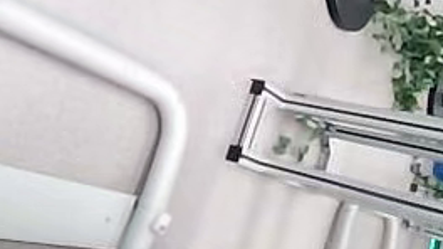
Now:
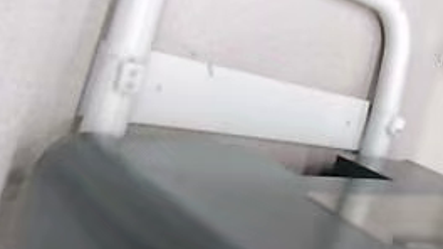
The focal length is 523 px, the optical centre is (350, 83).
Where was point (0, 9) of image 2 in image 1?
out of view
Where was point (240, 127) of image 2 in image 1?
out of view
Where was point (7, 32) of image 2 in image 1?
out of view
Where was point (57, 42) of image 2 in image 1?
out of view
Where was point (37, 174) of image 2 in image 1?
out of view
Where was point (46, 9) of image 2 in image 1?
out of view
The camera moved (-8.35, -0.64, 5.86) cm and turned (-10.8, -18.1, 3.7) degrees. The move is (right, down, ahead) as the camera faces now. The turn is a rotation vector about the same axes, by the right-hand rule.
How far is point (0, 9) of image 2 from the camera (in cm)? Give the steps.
In image 1: out of view, so can't triangulate
Depth by eye ≈ 50.3 cm
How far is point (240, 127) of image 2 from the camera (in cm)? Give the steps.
In image 1: out of view, so can't triangulate
Depth by eye ≈ 68.3 cm
